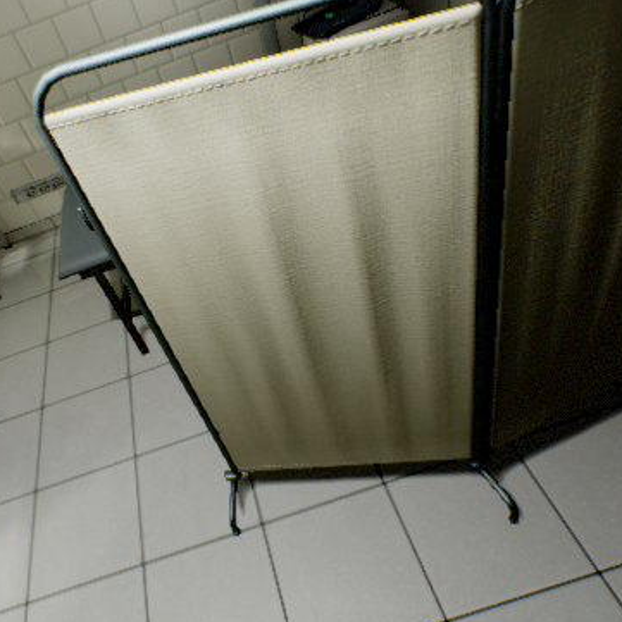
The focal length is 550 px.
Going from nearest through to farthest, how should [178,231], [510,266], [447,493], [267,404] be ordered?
[178,231], [510,266], [267,404], [447,493]

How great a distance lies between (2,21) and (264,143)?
2.96 m

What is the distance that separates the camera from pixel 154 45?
987 mm

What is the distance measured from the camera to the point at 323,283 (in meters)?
1.44

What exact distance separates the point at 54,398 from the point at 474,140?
2.51 meters

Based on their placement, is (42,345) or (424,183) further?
(42,345)

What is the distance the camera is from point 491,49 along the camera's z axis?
1.03 m

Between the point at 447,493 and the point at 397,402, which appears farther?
the point at 447,493

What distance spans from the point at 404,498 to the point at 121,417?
4.54 feet

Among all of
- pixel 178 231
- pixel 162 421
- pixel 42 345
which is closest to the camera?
pixel 178 231

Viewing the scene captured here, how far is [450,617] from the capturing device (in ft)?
6.19

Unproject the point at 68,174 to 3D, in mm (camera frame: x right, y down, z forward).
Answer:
(-555, -310, 1176)

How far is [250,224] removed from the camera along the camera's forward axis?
4.22 feet

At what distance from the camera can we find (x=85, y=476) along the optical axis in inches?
96.5

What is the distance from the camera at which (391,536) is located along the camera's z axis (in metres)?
2.09

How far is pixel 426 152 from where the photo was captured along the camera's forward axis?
1185 mm

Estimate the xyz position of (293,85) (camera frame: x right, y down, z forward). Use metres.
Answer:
(-0.04, -0.44, 1.06)

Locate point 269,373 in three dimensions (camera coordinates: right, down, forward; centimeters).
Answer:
(-14, 19, 170)

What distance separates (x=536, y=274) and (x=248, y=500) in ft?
4.61

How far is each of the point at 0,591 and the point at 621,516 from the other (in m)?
2.35

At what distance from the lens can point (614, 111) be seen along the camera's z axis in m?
1.27

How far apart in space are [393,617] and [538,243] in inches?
50.9
